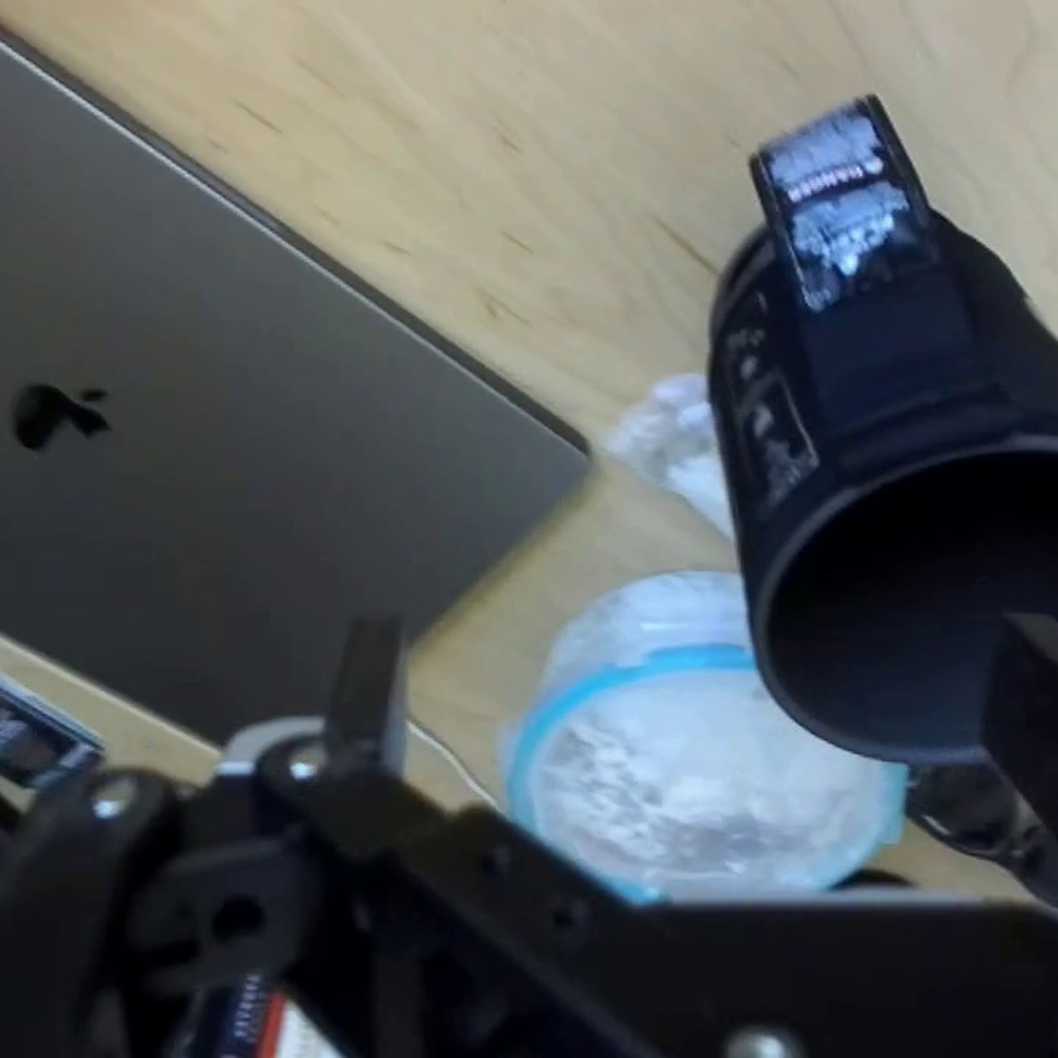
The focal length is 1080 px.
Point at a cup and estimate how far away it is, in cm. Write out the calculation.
Location: (863, 366)
Endpoints: (745, 582), (1056, 337)
Size in the image = √((1056 − 745)² + (582 − 337)²) = 396 px
True size ≈ 10.0 cm
Distance from the camera = focal length × true size / size in the image = 1080 × 10.0 / 396 = 27.3 cm
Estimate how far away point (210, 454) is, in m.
0.439
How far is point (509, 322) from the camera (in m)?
0.412
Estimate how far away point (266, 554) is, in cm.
46.7
